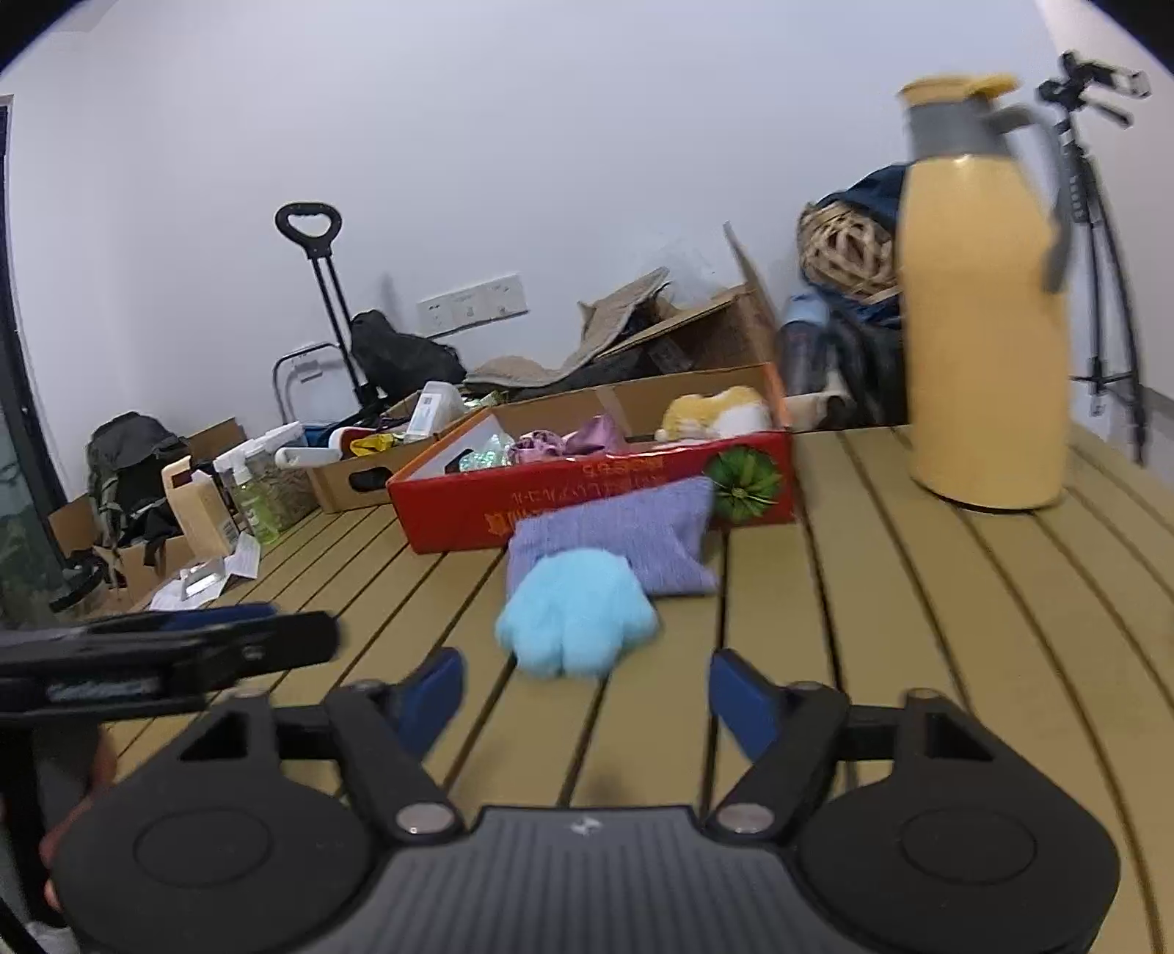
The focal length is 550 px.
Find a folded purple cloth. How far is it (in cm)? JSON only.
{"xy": [624, 533], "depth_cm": 33.5}
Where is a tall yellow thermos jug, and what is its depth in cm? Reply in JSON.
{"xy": [984, 309], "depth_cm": 26.1}
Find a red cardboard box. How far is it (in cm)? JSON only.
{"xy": [587, 494], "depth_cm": 39.3}
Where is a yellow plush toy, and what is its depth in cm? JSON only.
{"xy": [723, 412], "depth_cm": 46.9}
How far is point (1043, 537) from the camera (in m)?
0.268
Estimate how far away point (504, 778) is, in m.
0.228
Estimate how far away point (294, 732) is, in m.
0.081
